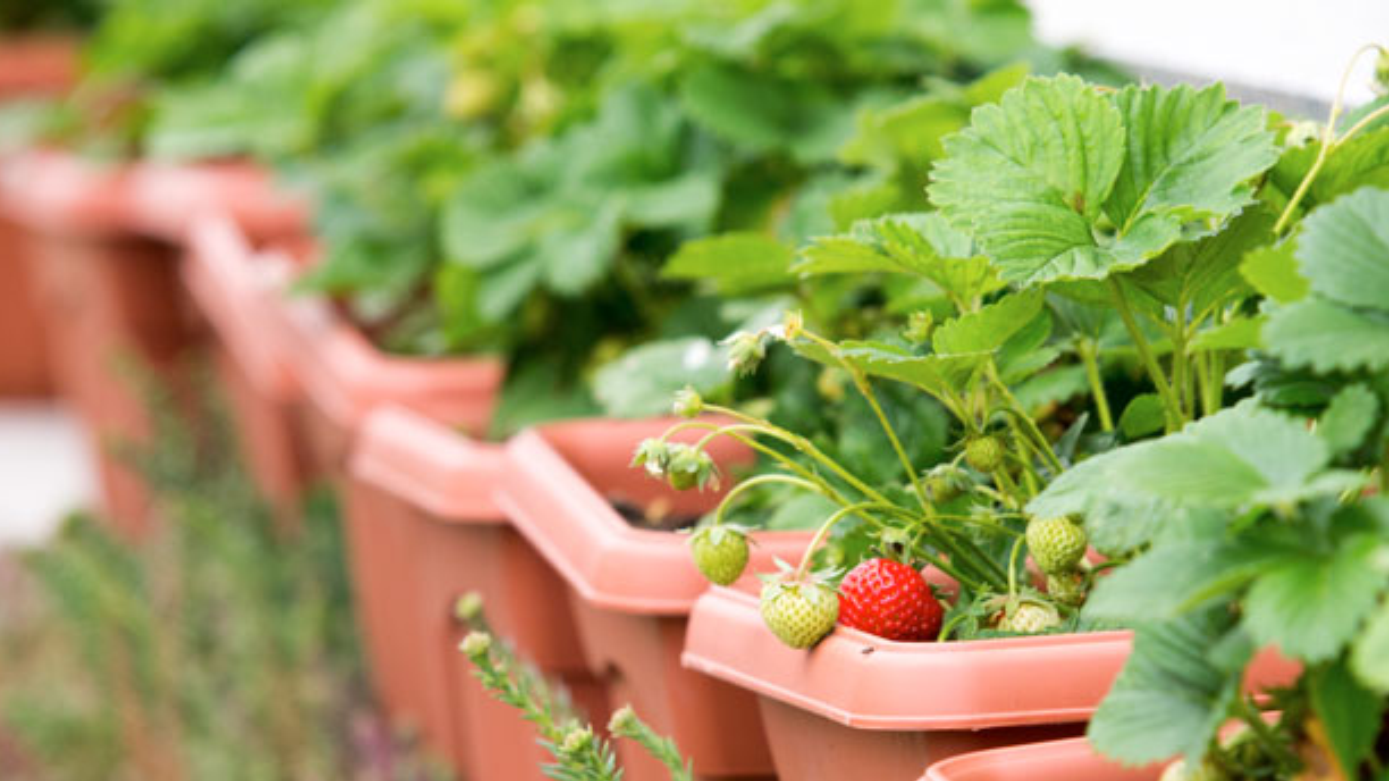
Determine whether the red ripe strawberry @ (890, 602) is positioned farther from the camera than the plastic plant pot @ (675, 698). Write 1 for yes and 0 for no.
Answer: 0
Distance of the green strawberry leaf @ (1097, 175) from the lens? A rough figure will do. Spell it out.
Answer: Ninety-one centimetres
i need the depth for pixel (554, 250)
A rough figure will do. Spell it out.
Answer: One hundred thirty-six centimetres
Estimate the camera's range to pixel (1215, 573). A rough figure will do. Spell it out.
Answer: Seventy-eight centimetres
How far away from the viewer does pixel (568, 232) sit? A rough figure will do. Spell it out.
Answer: One hundred thirty-seven centimetres
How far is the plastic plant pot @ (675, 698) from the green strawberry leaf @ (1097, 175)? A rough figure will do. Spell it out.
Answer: Twenty-six centimetres
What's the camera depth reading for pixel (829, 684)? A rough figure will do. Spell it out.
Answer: Ninety-three centimetres
